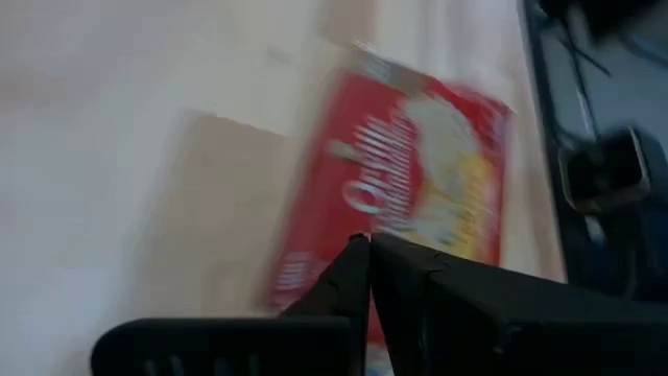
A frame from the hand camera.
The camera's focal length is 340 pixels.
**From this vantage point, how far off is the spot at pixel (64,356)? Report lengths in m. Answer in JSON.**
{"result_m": 0.119}

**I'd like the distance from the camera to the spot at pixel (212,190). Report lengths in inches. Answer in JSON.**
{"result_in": 6.3}

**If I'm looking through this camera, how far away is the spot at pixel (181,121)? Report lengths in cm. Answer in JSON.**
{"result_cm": 16.6}

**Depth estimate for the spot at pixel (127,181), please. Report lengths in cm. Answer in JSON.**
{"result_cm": 14.8}

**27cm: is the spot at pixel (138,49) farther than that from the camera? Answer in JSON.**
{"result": false}

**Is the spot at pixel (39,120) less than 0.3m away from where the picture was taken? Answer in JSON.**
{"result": true}

